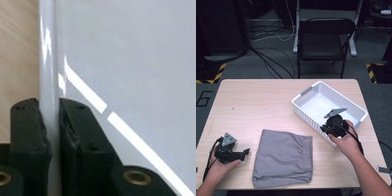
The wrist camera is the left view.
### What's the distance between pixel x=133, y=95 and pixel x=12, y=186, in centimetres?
about 13.8 cm

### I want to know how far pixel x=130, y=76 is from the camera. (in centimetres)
about 20.3 cm

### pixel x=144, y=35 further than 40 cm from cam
no

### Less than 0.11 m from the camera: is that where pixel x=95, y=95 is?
no

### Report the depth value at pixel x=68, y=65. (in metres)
about 0.195 m

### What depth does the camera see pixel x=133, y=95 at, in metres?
about 0.198 m

